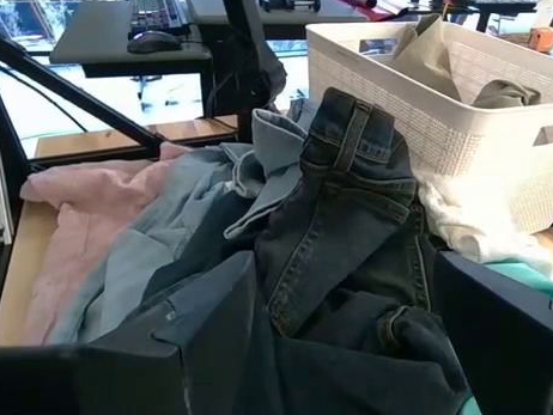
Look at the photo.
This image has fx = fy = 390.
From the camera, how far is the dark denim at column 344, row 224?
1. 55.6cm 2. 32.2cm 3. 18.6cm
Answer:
2. 32.2cm
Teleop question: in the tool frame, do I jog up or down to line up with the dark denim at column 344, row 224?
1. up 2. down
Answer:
2. down
